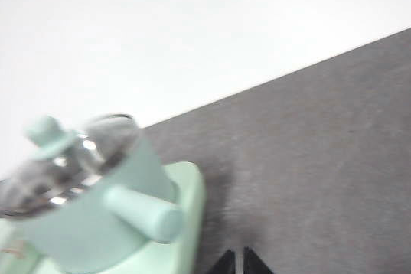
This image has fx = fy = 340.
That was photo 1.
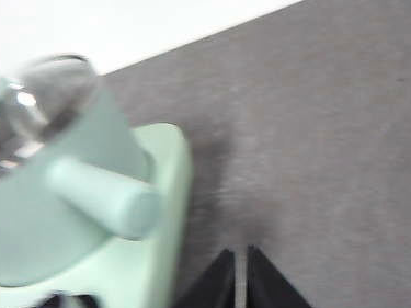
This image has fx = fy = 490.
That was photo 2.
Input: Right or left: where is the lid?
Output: left
